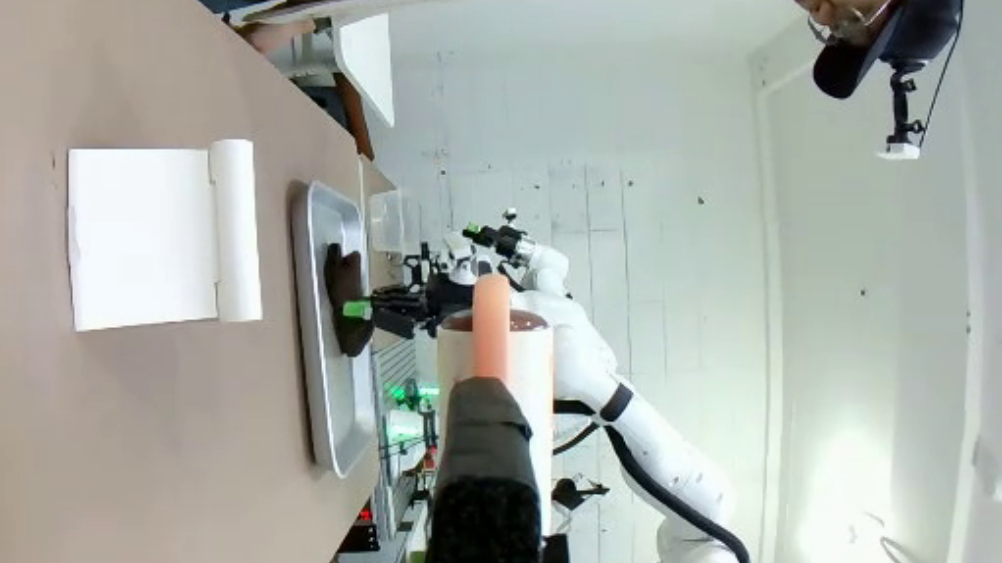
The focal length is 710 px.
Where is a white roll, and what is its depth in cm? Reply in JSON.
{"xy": [232, 175], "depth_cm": 39.3}
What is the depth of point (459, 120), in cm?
390.3
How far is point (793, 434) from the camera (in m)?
3.48
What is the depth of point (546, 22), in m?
3.45
